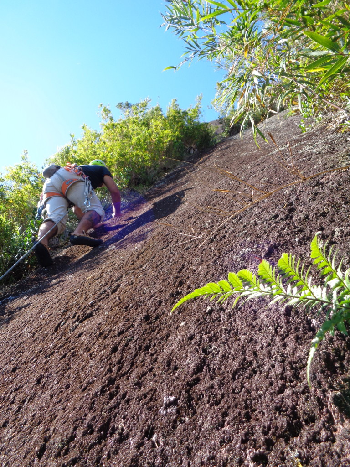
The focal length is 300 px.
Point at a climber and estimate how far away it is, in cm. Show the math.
Location: (80, 199)
Edge pixels: (39, 264), (99, 159)
Apparent span = √((99 - 39)² + (264 - 159)²) = 121 px
True span ≈ 98.0 cm
Distance = focal length × true span / apparent span = 300 × 98.0 / 121 = 243.0 cm
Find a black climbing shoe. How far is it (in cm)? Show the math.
Location: (84, 240)
Edge pixels: (69, 238), (102, 242)
Apparent span = √((102 - 69)² + (242 - 238)²) = 33 px
True span ≈ 23.2 cm
Distance = focal length × true span / apparent span = 300 × 23.2 / 33 = 210.9 cm
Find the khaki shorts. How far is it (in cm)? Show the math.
Location: (73, 197)
Edge pixels: (43, 189), (104, 211)
Apparent span = √((104 - 43)² + (211 - 189)²) = 65 px
True span ≈ 51.8 cm
Distance = focal length × true span / apparent span = 300 × 51.8 / 65 = 239.1 cm
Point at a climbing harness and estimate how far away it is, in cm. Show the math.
Location: (65, 186)
Edge pixels: (38, 203), (86, 175)
Apparent span = √((86 - 38)² + (203 - 175)²) = 56 px
True span ≈ 45.9 cm
Distance = focal length × true span / apparent span = 300 × 45.9 / 56 = 245.9 cm
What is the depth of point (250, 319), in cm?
91.4
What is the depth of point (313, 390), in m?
0.764
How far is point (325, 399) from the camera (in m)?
0.749
